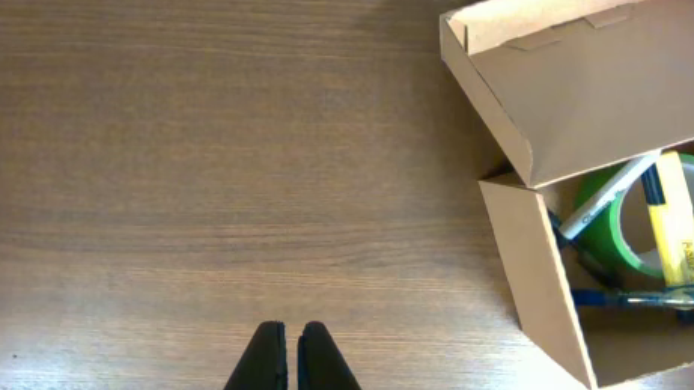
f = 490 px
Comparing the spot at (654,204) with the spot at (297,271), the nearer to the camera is the spot at (654,204).
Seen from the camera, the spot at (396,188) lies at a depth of 0.405 metres.
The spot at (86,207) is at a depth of 0.389 metres.
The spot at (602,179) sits 0.374 metres from the camera.
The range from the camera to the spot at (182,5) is 0.380 metres.
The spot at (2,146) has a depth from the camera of 0.380 metres.
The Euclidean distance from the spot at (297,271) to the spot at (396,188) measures 0.106 metres.
